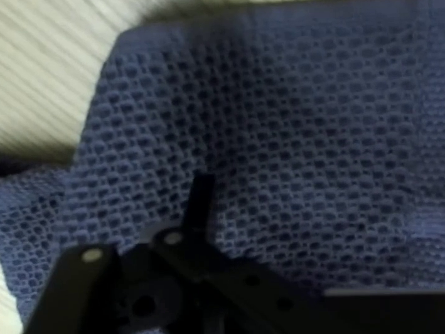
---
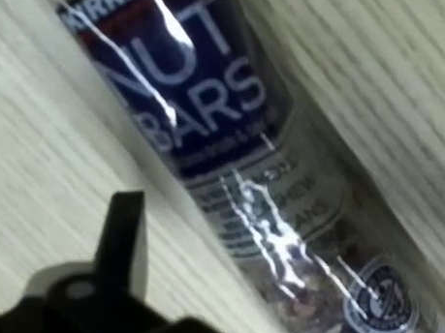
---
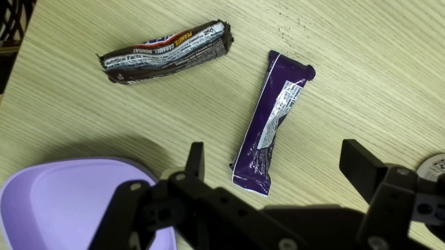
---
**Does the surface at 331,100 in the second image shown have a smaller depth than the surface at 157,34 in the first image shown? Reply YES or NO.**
NO

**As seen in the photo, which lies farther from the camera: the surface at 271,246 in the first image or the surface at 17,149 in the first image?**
the surface at 17,149 in the first image

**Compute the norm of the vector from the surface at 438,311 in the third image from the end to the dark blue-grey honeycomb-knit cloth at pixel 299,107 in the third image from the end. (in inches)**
~3.4 inches

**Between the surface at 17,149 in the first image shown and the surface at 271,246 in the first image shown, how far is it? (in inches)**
~4.5 inches

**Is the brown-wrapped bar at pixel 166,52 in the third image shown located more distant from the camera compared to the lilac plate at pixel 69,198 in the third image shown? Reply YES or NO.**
NO

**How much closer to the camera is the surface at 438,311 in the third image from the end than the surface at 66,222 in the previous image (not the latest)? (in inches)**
3.6 inches

